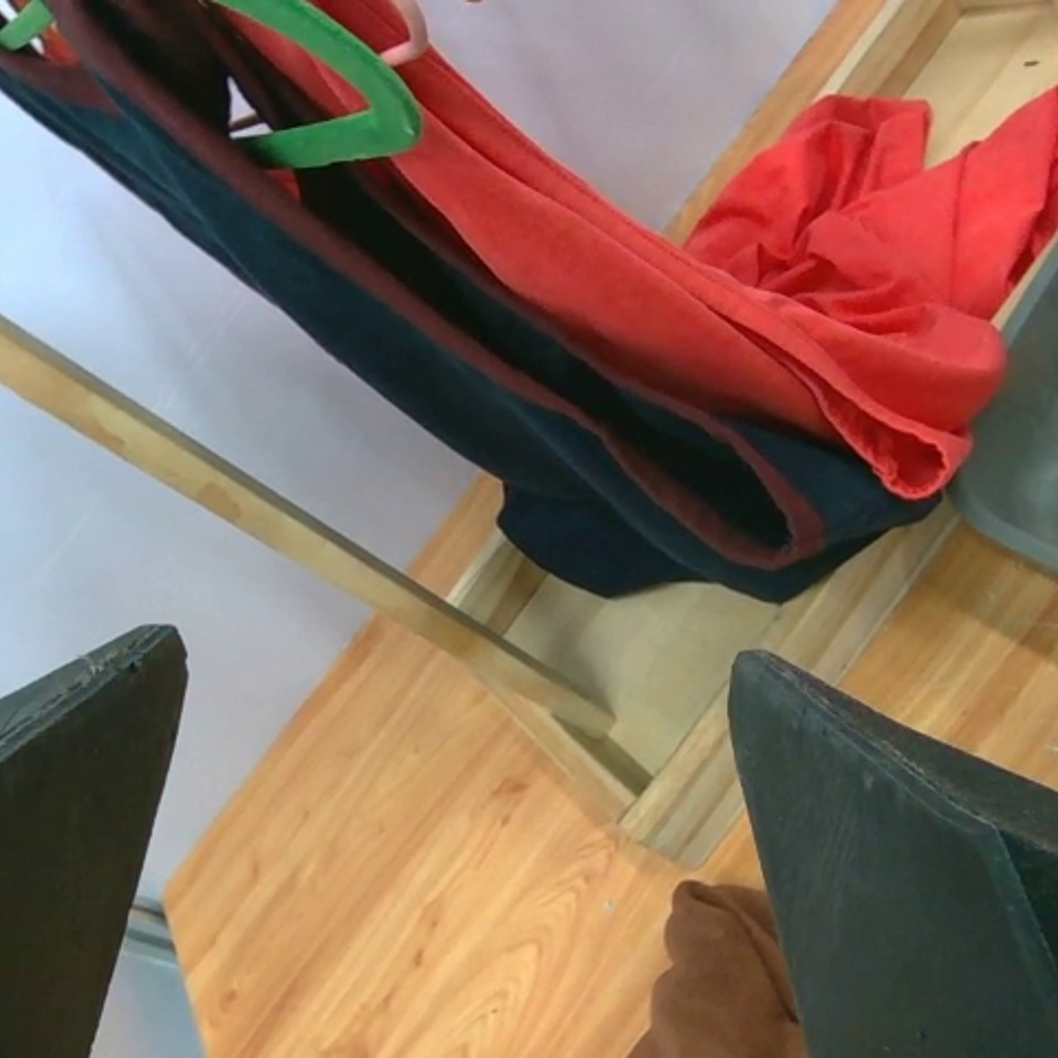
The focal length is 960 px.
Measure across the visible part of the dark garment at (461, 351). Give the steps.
Physical size ≈ 39.8 cm
Endpoints: (23, 53), (807, 586)
Size in pixels = √((807 − 23)² + (586 − 53)²) = 948 px
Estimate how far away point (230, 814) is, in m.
0.779
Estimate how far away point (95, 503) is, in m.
0.655
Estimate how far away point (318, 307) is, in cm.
31.6
